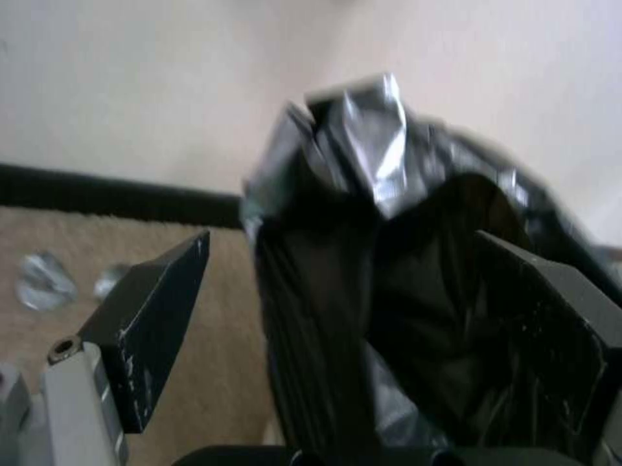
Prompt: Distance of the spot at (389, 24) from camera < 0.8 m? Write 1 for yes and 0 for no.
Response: 1

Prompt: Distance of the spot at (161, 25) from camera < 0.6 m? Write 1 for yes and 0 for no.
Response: 1

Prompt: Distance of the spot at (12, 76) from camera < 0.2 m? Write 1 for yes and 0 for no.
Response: 0

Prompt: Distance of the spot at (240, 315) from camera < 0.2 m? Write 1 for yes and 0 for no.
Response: 0

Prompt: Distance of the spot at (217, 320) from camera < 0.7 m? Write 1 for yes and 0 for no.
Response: 1

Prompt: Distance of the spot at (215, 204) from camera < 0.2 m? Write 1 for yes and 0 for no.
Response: 0

